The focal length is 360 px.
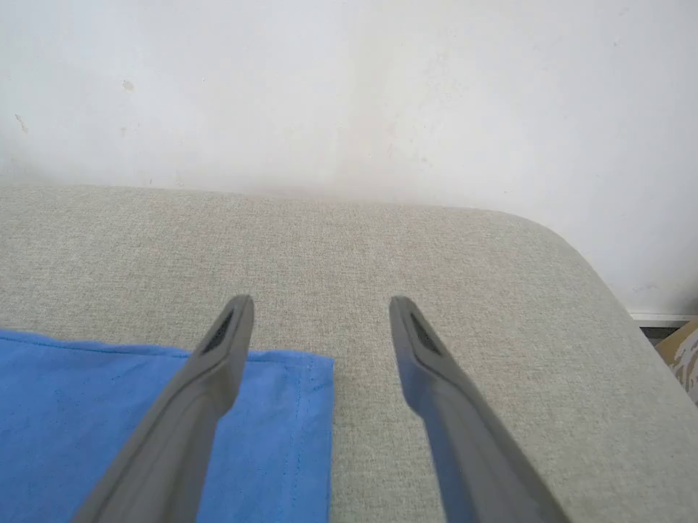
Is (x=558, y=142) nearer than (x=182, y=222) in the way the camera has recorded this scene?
No

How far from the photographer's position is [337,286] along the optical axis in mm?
238

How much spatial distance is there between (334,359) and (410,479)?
0.209 ft

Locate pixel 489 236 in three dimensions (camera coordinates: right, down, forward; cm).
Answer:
(12.4, -2.2, 32.7)

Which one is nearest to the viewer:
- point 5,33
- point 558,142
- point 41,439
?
point 41,439

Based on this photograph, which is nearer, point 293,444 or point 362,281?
point 293,444

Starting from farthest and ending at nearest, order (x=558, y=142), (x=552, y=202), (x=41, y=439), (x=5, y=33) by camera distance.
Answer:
(x=552, y=202), (x=558, y=142), (x=5, y=33), (x=41, y=439)

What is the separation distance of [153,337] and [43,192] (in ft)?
0.657

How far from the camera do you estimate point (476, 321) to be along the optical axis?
0.791ft

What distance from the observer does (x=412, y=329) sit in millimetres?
93

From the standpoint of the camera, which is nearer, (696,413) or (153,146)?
(696,413)

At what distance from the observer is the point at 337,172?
0.421 metres

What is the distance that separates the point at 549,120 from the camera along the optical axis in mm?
394

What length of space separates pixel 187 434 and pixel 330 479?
111 mm

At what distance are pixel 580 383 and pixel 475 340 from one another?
6.7 cm

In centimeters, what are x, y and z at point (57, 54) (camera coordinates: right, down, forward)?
(-26.9, -19.2, 30.1)

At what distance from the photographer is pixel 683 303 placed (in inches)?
26.71

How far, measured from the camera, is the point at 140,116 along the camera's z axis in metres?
0.351

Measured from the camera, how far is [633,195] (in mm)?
479

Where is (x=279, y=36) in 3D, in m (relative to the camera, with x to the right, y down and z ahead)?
(-0.062, -0.201, 0.312)

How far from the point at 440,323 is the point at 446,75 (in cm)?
25.3

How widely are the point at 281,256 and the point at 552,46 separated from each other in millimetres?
320

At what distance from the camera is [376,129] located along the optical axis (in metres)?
0.386
